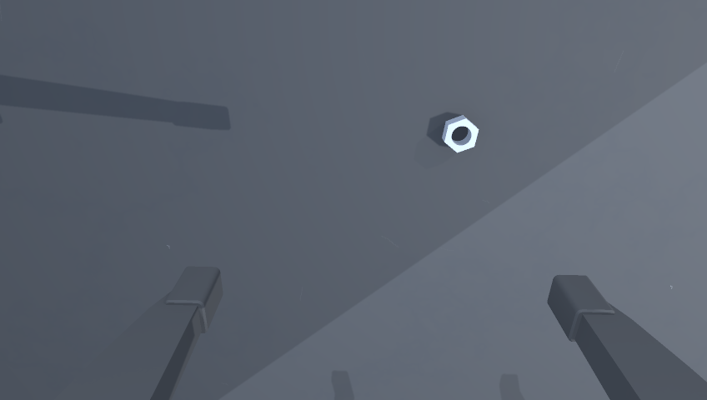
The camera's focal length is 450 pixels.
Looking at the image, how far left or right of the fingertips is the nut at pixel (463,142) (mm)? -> About 48 mm to the right, I think.
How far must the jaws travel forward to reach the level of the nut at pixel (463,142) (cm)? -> 12.0 cm more.
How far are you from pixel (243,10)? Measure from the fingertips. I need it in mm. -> Something like 161 mm.
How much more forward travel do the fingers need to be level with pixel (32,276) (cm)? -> Looks like 12.4 cm.
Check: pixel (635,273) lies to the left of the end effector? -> no
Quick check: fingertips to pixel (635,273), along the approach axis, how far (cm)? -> Pixel (635,273) is 12.0 cm ahead.
